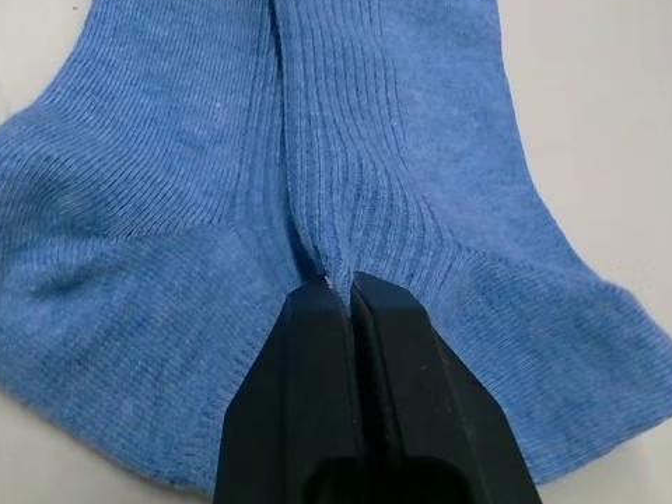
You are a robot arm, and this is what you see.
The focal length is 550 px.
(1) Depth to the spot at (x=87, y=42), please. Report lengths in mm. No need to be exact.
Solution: 114
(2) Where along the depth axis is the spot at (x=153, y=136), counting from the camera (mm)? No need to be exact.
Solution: 108
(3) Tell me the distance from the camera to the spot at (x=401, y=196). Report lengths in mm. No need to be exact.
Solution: 117
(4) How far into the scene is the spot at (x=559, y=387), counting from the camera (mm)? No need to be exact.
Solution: 114
